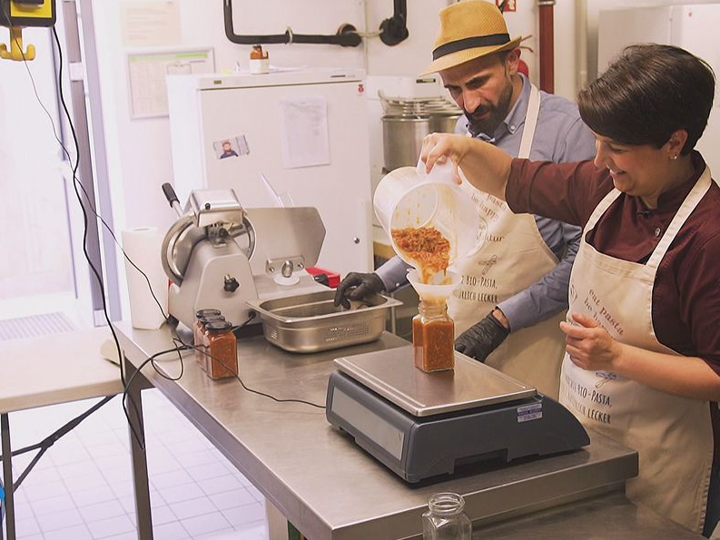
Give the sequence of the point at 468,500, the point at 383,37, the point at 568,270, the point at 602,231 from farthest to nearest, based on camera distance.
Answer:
the point at 383,37, the point at 568,270, the point at 602,231, the point at 468,500

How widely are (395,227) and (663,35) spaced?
401cm

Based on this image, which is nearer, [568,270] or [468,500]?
[468,500]

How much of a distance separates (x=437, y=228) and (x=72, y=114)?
3990 millimetres

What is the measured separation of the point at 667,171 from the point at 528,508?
65cm

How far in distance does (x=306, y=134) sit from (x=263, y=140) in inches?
9.2

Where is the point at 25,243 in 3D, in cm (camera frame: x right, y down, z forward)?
(-247, -19, 713)

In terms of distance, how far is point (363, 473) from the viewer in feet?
5.65

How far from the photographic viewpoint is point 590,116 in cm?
170

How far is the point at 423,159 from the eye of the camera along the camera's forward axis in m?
2.10

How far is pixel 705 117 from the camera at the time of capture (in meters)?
1.69

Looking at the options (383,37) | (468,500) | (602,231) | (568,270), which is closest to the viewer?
(468,500)

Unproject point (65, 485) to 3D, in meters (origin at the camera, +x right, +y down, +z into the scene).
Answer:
(-1.24, 0.90, 4.04)

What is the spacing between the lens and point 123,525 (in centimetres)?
366

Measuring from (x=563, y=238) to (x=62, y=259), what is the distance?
5.44 m

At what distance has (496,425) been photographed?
1663 millimetres

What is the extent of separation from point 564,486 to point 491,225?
1.04m

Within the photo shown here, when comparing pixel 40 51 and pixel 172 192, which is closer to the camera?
pixel 172 192

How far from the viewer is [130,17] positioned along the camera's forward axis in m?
5.06

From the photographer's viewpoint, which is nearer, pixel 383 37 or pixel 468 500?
pixel 468 500

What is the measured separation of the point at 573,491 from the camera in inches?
66.9

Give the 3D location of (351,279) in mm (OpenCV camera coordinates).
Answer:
(-22, 25, 2600)

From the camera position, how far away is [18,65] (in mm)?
6773
